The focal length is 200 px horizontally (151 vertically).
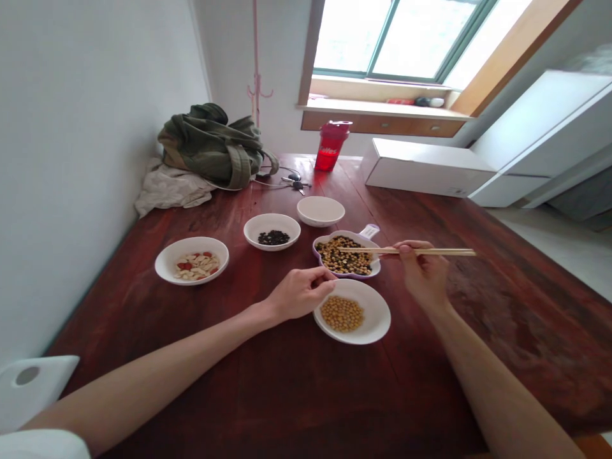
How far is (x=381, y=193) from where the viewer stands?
0.683 meters

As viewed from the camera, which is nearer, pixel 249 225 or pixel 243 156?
pixel 249 225

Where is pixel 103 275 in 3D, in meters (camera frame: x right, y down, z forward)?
(-0.383, 0.116, 0.348)

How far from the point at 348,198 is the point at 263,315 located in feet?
1.623

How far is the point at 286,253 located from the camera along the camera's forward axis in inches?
17.53

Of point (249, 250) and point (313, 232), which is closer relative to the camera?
point (249, 250)

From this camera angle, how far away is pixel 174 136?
1.603 feet

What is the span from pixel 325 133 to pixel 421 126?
1921mm

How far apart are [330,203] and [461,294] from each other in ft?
1.207

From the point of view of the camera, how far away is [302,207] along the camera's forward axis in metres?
0.493

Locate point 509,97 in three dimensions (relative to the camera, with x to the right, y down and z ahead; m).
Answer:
(1.605, -1.393, 1.719)

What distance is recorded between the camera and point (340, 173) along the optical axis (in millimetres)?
759

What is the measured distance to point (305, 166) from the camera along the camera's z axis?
2.527 feet

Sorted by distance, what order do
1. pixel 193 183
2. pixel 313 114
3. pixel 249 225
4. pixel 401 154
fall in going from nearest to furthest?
1. pixel 249 225
2. pixel 193 183
3. pixel 401 154
4. pixel 313 114

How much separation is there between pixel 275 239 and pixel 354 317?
0.246 meters

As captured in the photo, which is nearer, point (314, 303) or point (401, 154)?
point (314, 303)

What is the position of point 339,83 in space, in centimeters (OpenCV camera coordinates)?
(30.7, -180.2, 187.1)

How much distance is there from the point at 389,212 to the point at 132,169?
27.33 inches

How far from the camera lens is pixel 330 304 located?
36.3cm

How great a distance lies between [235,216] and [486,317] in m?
0.586

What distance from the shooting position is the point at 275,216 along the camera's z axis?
0.435 m

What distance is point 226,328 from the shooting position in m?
0.274

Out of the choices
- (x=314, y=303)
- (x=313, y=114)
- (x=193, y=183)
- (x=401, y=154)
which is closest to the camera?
(x=314, y=303)
